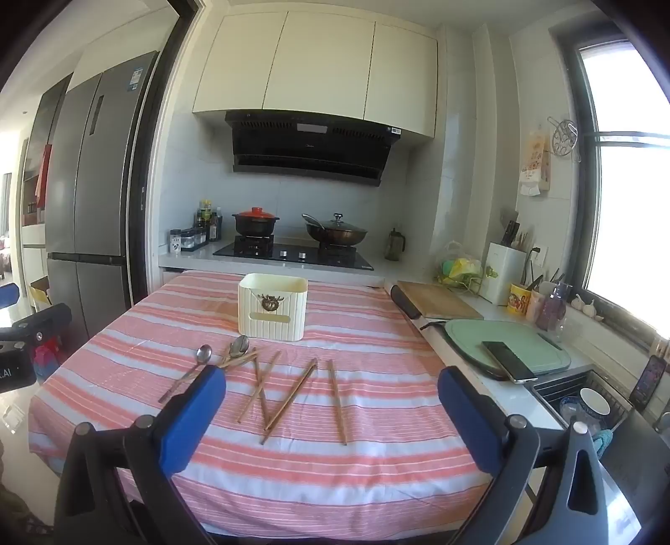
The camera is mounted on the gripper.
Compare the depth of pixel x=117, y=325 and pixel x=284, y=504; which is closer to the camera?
pixel x=284, y=504
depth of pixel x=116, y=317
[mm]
973
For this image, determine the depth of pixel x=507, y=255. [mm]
852
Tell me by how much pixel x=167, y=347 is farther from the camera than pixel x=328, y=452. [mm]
167
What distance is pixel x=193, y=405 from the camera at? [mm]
79
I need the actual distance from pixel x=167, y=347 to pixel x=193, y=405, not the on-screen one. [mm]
514
